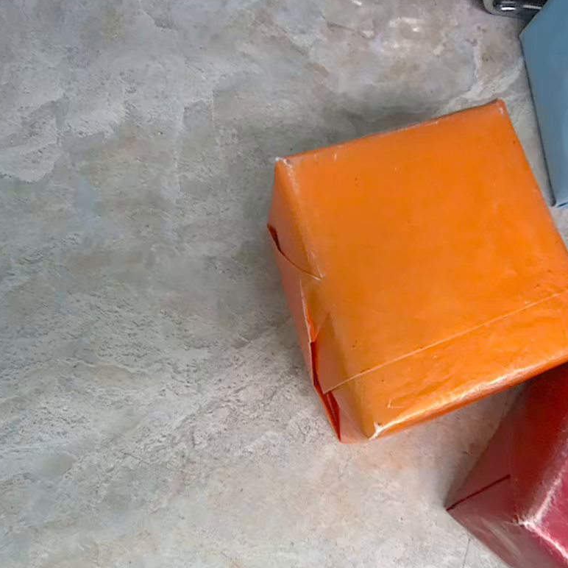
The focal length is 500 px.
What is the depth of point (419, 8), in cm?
37.2
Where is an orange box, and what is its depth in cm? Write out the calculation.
Pixel: (436, 295)
Opposite edges: (378, 135), (473, 400)
Size in the image = √((473 - 378)² + (400 - 135)²) = 282 px
Physical size ≈ 12.9 cm
Distance from the camera = focal length × physical size / size in the image = 500 × 12.9 / 282 = 22.9 cm
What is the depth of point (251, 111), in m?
0.324
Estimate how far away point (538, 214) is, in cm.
25.6
